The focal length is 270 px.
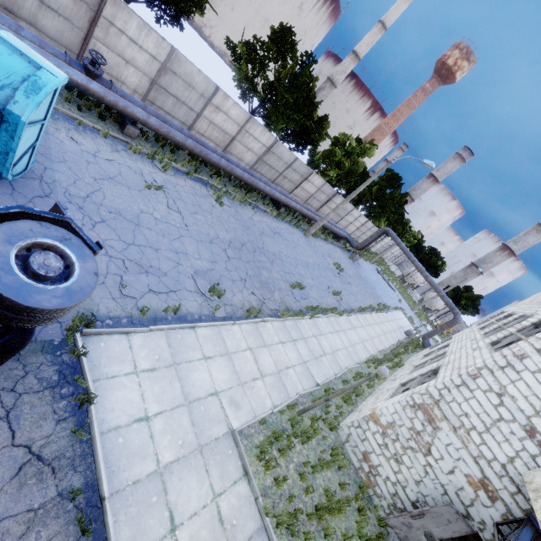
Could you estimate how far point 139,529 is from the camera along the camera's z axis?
15.1ft

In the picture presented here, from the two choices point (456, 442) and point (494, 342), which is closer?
point (456, 442)

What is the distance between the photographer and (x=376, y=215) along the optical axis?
41.9 metres

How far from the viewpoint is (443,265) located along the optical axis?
65125mm

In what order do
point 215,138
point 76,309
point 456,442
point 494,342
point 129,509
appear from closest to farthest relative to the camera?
point 129,509 → point 76,309 → point 456,442 → point 494,342 → point 215,138

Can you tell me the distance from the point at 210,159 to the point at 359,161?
2957cm

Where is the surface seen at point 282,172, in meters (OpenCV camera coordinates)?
(1.03, -8.29, 22.77)

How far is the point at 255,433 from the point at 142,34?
16428mm

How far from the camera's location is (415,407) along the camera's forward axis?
8.77m

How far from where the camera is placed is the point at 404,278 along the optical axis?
180 feet

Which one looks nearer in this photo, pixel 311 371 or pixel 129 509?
pixel 129 509

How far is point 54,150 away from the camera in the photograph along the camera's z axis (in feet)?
28.0

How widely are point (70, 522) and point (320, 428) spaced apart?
6928 millimetres

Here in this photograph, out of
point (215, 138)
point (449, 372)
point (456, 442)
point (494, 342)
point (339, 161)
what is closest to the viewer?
point (456, 442)

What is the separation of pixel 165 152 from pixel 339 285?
608 inches

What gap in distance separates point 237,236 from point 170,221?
4162 millimetres

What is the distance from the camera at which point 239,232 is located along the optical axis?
14531 mm

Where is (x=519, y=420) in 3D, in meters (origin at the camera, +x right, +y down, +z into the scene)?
(6.75, 4.07, 7.34)

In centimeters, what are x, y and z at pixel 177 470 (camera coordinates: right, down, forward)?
(-190, 411, 557)

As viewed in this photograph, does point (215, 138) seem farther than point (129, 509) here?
Yes

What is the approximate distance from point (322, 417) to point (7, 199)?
11.4m

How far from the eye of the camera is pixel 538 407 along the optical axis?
7.16 m

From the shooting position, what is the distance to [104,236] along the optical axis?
25.8ft
